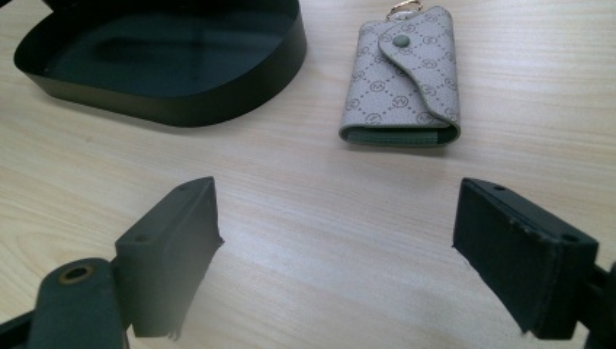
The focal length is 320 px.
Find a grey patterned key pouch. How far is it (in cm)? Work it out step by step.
Location: (403, 99)
Endpoints: (352, 77), (455, 77)
Span in the image = 455 - 352 = 103 px
Physical span ≈ 5.9 cm
Depth = focal length × physical span / span in the image = 320 × 5.9 / 103 = 18.3 cm
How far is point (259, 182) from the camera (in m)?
0.19
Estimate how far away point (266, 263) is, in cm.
16.0
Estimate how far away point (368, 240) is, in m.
0.16
